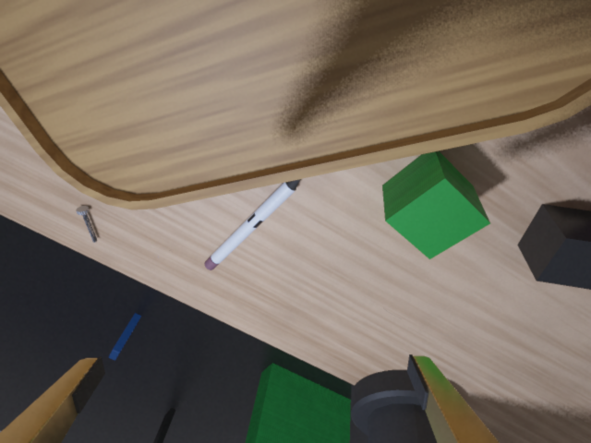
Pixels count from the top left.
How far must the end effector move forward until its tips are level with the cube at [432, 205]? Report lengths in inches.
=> Estimated 2.6 inches.
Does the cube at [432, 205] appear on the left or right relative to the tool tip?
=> Should be right.
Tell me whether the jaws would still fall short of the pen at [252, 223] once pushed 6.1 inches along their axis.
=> no
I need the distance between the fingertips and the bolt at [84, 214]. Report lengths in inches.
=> Distance is 7.0 inches.
